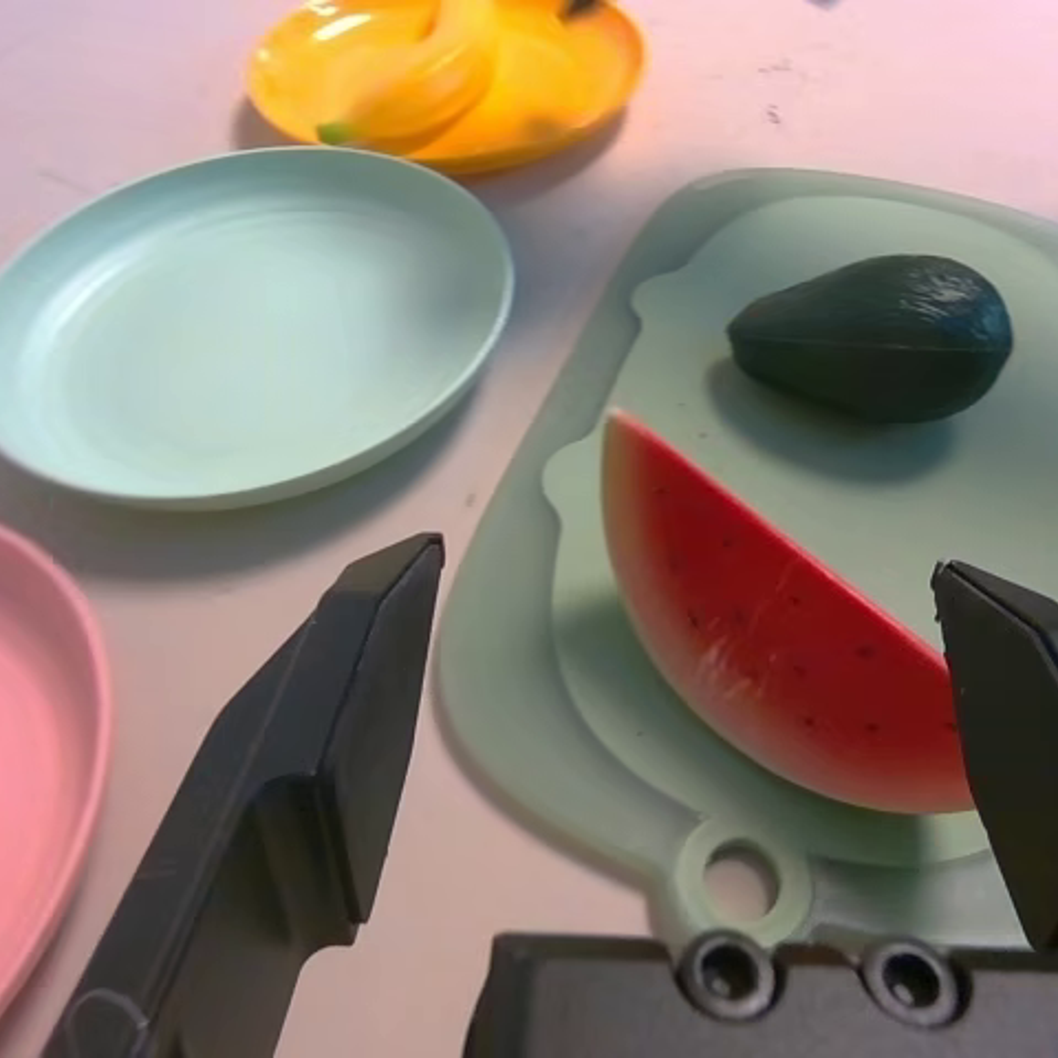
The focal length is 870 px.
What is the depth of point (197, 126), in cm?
41.9
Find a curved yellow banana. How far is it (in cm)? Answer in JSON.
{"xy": [433, 78], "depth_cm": 39.0}
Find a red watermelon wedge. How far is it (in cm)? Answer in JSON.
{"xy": [772, 649], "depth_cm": 19.4}
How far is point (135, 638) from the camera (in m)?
0.248
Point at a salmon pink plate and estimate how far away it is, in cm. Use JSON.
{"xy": [12, 706], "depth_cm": 23.5}
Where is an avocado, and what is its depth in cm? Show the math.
Location: (889, 340)
Edges: (730, 339), (1012, 339)
Span in pixels = 1012 − 730 = 282 px
Real span ≈ 8.6 cm
Depth = focal length × real span ÷ span in pixels = 870 × 8.6 ÷ 282 = 26.5 cm
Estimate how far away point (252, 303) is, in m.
0.324
